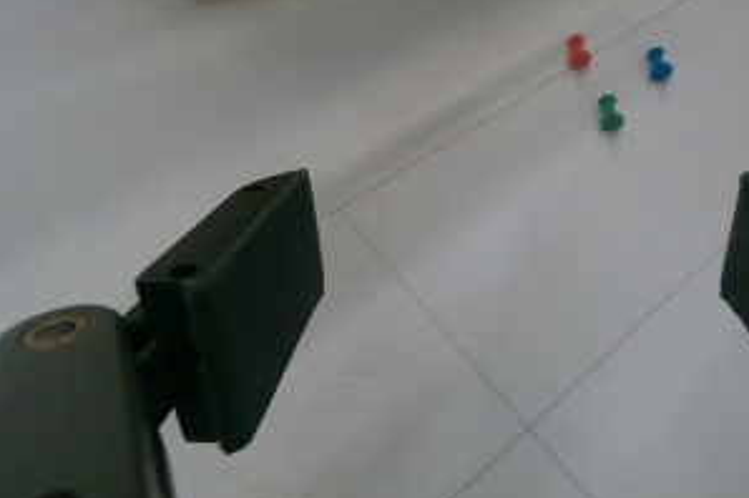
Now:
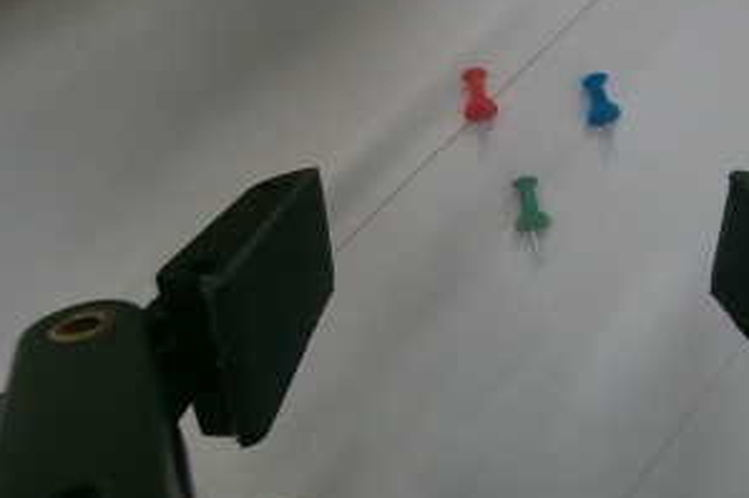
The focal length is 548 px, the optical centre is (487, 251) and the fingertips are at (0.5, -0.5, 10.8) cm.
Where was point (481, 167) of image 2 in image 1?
[575, 95]
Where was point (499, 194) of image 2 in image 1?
[587, 110]
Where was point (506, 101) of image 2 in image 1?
[597, 59]
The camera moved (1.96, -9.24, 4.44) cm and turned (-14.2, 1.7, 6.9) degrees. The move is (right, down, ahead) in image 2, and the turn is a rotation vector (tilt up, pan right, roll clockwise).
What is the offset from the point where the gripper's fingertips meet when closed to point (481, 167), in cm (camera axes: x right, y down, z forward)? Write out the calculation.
In image 1: (575, 95)
Lens distortion: small
Corrected for the turn = (575, 95) rotated by (14.2, -1.7, -6.9) degrees = (537, -75)
Shift in y = -75 − 167 = -242 px
Pixels from centre = -75 − 251 = -326 px
Depth = (focal length × move down − pixels from centre × move ahead) ÷ shift = (548 × (-9.24) − (-326) × 4.44) ÷ (-242) = (-5063.52 − (-1447.44)) ÷ (-242) = -3616.08 ÷ (-242) = 14.9 cm
Right of the camera = (x − centre x) × depth ÷ focal length = (481 − 487) × 14.9 ÷ 548 = -0.2 cm
Down from the camera = (y − centre y) × depth ÷ focal length = (167 − 251) × 14.9 ÷ 548 = -2.3 cm
Offset = (right, down, depth) − fingertips = (-0.2, -2.3, 14.9) − (0.5, -0.5, 10.8) = (-0.7, -1.8, 4.1) cm
Between the fingers? no
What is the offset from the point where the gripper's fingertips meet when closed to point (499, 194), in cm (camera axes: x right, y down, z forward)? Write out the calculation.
In image 1: (587, 110)
Lens distortion: small
Corrected for the turn = (587, 110) rotated by (14.2, -1.7, -6.9) degrees = (552, -58)
Shift in y = -58 − 194 = -252 px
Pixels from centre = -58 − 251 = -309 px
Depth = (focal length × move down − pixels from centre × move ahead) ÷ shift = (548 × (-9.24) − (-309) × 4.44) ÷ (-252) = (-5063.52 − (-1371.96)) ÷ (-252) = -3691.56 ÷ (-252) = 14.6 cm
Right of the camera = (x − centre x) × depth ÷ focal length = (499 − 487) × 14.6 ÷ 548 = 0.3 cm
Down from the camera = (y − centre y) × depth ÷ focal length = (194 − 251) × 14.6 ÷ 548 = -1.5 cm
Offset = (right, down, depth) − fingertips = (0.3, -1.5, 14.6) − (0.5, -0.5, 10.8) = (-0.2, -1.0, 3.8) cm
Between the fingers? no
